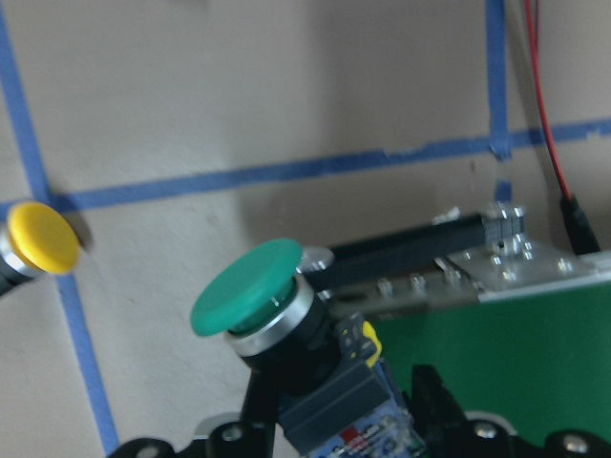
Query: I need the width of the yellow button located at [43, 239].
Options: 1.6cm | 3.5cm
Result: 3.5cm
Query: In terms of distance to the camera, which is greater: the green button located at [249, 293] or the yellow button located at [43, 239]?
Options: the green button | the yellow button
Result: the yellow button
